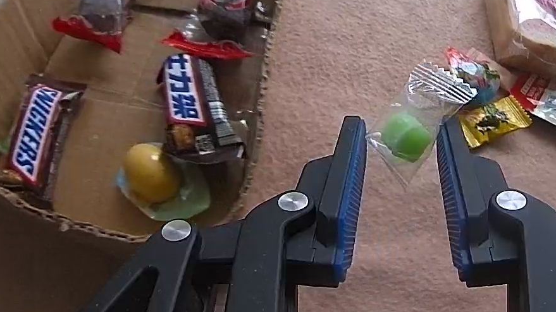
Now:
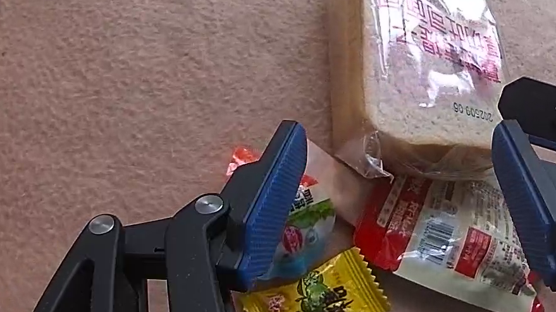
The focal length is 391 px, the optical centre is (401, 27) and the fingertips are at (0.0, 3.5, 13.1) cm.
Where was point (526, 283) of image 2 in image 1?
out of view
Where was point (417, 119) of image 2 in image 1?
[539, 33]
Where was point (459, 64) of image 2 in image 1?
out of view
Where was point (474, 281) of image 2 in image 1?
out of view
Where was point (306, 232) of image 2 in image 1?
[487, 81]
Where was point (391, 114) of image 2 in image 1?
[526, 29]
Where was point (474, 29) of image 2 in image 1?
out of view
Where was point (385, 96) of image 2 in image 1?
[522, 22]
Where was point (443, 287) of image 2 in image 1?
out of view
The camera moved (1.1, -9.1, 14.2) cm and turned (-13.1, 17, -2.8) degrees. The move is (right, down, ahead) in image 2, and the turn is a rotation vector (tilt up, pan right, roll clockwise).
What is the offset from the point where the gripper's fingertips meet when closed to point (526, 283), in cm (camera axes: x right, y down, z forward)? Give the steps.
Same point in image 1: out of view, so can't triangulate
Estimated depth ~ 13.5 cm
Right of the camera ~ 5.4 cm
Down from the camera ~ 11.0 cm
From the fingertips = (right, down, depth) - fingertips = (5.4, 11.0, 13.5) - (0.0, 3.5, 13.1) = (5.4, 7.5, 0.4) cm
If I closed now, would that point be between the fingertips? no
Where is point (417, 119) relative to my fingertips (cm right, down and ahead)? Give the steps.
Same point in image 1: (539, 33)
Lens distortion: small
Without the rotation = (539, 33) rotated by (13.1, -17, 2.8) degrees = (420, -52)
Disparity in y = -52 - 119 = -171 px
Pixels from centre = -52 - 27 = -79 px
Depth = (focal length * move down - pixels from centre * move ahead) / disparity = (391 * (-9.1) - (-79) * 14.2) / (-171) = (-3558.1 - (-1121.8)) / (-171) = -2436.3 / (-171) = 14.2 cm
Right of the camera = (x - centre x) * depth / focal length = (417 - 401) * 14.2 / 391 = 0.6 cm
Down from the camera = (y - centre y) * depth / focal length = (119 - 27) * 14.2 / 391 = 3.3 cm
From the fingertips = (right, down, depth) - fingertips = (0.6, 3.3, 14.2) - (0.0, 3.5, 13.1) = (0.6, -0.2, 1.1) cm
If I closed now, would that point be between the fingertips? maybe
